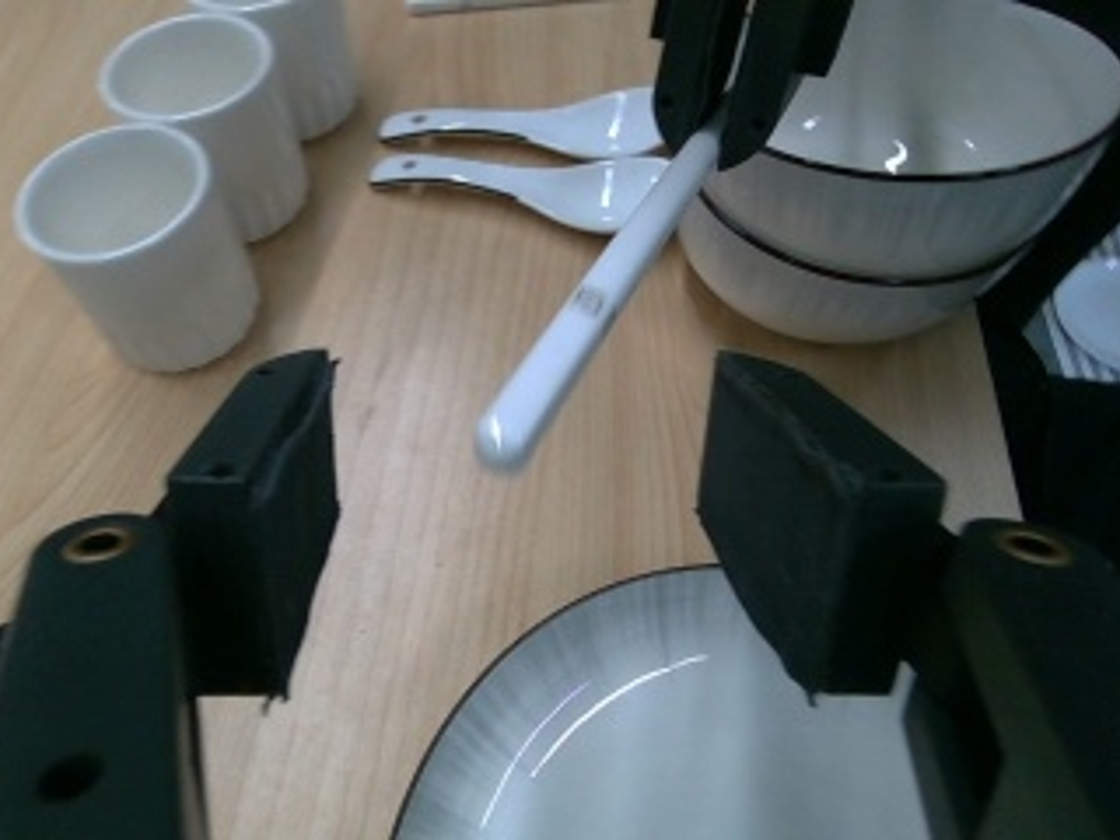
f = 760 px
What's the actual width across the cups? Reply in plain English. The span of the cups from edge to edge is 0.057 m.
Depth to the cups, please. Reply in plain English. The cups lies at roughly 0.228 m from the camera.
